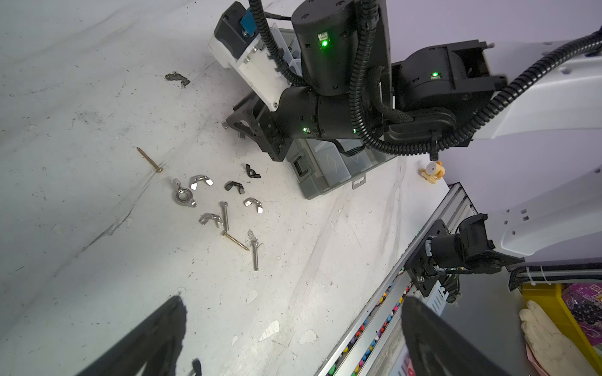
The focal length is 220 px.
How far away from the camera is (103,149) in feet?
0.803

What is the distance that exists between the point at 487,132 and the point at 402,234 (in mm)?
322

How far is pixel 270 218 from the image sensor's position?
324 mm

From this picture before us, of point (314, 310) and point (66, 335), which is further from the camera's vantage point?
point (314, 310)

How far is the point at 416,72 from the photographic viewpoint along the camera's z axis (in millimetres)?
188

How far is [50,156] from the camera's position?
220 millimetres

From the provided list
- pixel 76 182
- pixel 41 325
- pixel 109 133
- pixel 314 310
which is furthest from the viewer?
pixel 314 310

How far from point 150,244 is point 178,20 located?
1.108 ft

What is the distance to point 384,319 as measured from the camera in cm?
37.8

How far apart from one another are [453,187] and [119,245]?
0.790 meters

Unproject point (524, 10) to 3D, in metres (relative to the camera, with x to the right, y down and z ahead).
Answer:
(0.487, -0.362, 0.481)

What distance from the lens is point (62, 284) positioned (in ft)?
0.647

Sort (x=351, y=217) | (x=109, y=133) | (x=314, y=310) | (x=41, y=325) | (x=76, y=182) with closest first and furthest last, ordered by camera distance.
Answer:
(x=41, y=325)
(x=76, y=182)
(x=109, y=133)
(x=314, y=310)
(x=351, y=217)

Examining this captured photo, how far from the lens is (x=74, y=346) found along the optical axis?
0.622 ft

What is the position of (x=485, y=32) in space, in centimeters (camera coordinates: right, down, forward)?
(44.4, -35.0, 52.9)

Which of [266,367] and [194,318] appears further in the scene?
[266,367]

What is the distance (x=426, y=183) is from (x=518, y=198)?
278 millimetres

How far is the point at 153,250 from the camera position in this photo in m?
0.240

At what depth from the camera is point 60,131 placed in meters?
0.230

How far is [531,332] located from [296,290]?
0.693m

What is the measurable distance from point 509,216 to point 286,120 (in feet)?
1.281

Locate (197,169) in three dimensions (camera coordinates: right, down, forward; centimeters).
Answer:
(-14.1, -2.4, 29.2)
